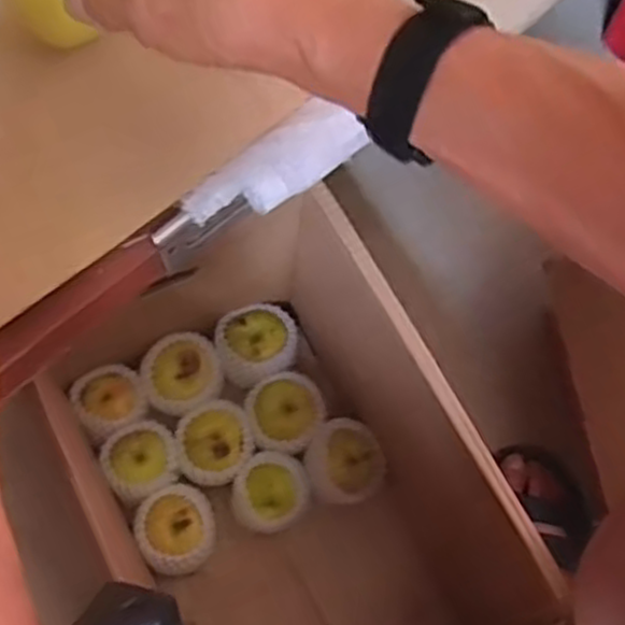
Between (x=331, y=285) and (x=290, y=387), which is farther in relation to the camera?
(x=290, y=387)

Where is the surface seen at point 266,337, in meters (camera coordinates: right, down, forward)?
(-0.046, 0.025, 0.801)

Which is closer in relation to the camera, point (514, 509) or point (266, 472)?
point (514, 509)

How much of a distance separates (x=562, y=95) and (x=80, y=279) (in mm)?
254

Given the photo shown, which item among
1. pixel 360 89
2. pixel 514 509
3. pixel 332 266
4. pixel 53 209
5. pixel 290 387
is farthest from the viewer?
pixel 290 387

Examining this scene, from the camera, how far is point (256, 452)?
0.756 metres

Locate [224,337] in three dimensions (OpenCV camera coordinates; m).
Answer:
(-0.088, 0.025, 0.800)

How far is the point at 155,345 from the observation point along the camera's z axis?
0.789m

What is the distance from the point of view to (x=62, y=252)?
0.421 metres

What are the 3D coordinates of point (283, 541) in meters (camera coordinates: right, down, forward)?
(-0.028, 0.219, 0.761)

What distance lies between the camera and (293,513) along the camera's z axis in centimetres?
75.0

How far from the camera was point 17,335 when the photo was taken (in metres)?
0.408

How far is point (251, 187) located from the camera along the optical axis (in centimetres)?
44.3

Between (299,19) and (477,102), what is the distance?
0.079 metres

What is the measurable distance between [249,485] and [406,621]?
0.635 ft

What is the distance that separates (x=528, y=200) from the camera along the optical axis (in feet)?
1.048

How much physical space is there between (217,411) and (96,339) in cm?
13.5

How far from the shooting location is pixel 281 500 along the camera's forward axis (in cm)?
74.4

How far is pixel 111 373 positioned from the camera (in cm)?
77.7

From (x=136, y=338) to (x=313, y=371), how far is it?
19.0cm

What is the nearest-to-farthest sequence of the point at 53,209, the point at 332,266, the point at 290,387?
the point at 53,209 < the point at 332,266 < the point at 290,387

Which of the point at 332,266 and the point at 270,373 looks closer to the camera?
the point at 332,266

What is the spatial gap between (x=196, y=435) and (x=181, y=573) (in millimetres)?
129
